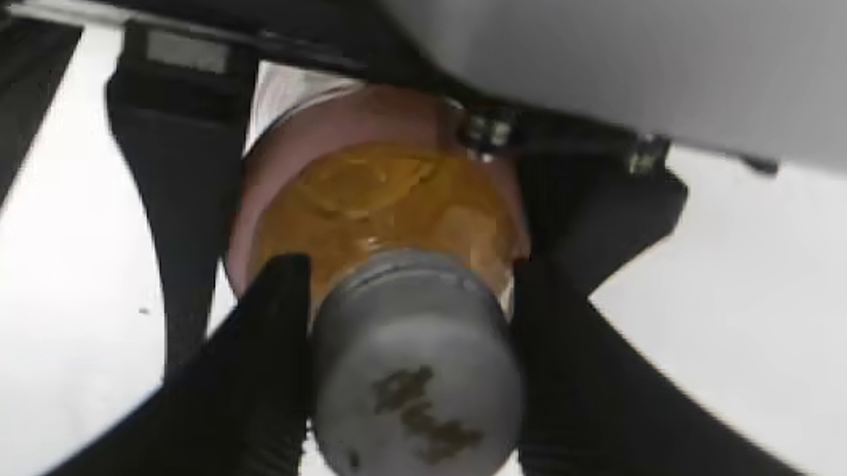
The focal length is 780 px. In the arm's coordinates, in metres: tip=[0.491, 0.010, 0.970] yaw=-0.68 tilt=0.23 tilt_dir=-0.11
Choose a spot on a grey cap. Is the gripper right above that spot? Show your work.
Grey cap: pixel (417, 379)
Going straight down, the gripper lands at: (416, 320)
Offset right in the picture: about -0.005 m
Offset up in the picture: about 0.004 m
Picture right, in the arm's axes = (cos(yaw), sin(yaw)) = (cos(-0.68), sin(-0.68)) = (0.778, -0.629)
Picture up, in the arm's axes = (-sin(yaw), cos(yaw)) = (0.629, 0.778)
Move = offset right * picture right + offset up * picture up = -0.005 * (0.778, -0.629) + 0.004 * (0.629, 0.778) = (-0.001, 0.006) m
New position = tip + move = (0.491, 0.010) + (-0.001, 0.006) = (0.490, 0.016) m
Distance to move = sqrt((-0.001)^2 + 0.006^2) = 0.006 m
Lined up (within 0.02 m)? 0.006 < 0.02, so yes
